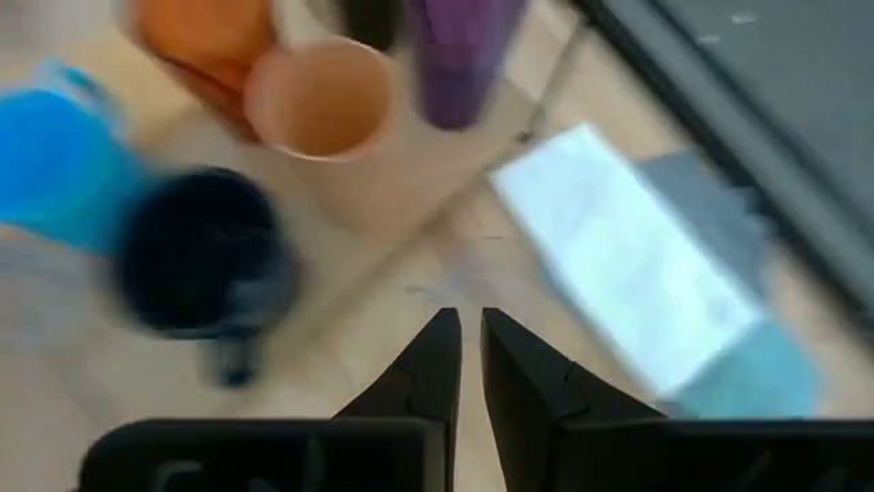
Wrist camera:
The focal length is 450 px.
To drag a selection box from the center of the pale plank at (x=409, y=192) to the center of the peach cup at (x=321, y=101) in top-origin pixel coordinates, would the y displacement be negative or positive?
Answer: Negative
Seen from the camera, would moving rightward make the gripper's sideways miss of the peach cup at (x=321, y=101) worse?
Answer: Yes
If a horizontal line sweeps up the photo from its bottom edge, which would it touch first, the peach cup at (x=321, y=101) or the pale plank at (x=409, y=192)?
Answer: The pale plank
